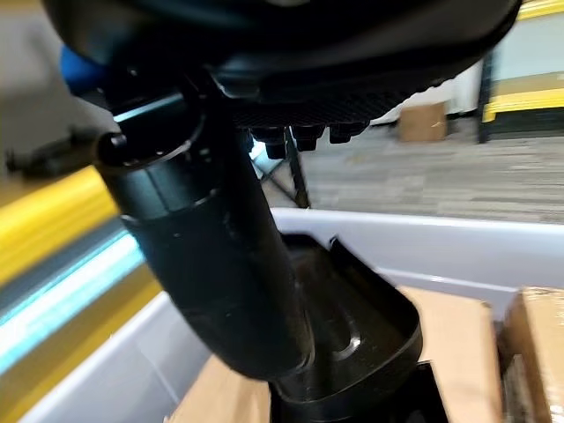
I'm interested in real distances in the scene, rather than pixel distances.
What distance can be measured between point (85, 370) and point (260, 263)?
253 millimetres

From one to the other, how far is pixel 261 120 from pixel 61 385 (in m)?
0.274

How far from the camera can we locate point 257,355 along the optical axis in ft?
0.245

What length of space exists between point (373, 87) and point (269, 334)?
6.5 centimetres

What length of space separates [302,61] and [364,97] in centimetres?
2.0

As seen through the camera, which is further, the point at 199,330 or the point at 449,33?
the point at 199,330

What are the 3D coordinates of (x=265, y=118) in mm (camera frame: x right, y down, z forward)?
(-4, -27, 70)

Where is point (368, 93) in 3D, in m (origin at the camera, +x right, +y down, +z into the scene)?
(0.020, -0.028, 0.060)

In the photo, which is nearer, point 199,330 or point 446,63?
point 446,63

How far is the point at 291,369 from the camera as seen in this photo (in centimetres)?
8.1

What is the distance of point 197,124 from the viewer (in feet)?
0.165

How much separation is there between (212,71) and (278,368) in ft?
0.254

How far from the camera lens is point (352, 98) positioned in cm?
6.2

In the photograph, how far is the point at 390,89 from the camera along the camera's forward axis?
5.8 centimetres

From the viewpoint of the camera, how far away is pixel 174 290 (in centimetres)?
6.3

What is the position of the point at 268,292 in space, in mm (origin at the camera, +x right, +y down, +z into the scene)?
(-3, 18, 67)

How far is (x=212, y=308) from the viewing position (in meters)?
0.065

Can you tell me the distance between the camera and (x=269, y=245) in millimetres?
66

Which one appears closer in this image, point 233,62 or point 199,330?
point 233,62

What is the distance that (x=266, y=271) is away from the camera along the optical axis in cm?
6.6
